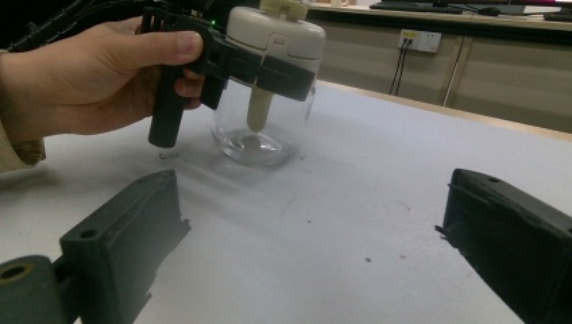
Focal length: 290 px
**Question:** distance camera the jar seen at (261,110)
[1] 0.223 m
[2] 0.154 m
**Answer:** 1

**Question:** At what distance from the camera does the point at (517,278) appear?
[1] 0.144 m
[2] 0.306 m
[3] 0.067 m
**Answer:** 3

**Question:** distance from the jar seen at (261,110) to the point at (362,191)?
[1] 0.052 m
[2] 0.103 m
**Answer:** 2

**Question:** The point at (362,191) or the point at (211,112): which one is nearer the camera?
[1] the point at (211,112)
[2] the point at (362,191)
**Answer:** 2

**Question:** What depth would a depth sensor at the camera report for the point at (43,77)?
[1] 0.184 m
[2] 0.540 m
[3] 0.315 m
**Answer:** 1

**Question:** distance from camera to the point at (256,220)?
[1] 0.829 m
[2] 0.203 m
[3] 0.101 m
[4] 0.411 m
**Answer:** 2

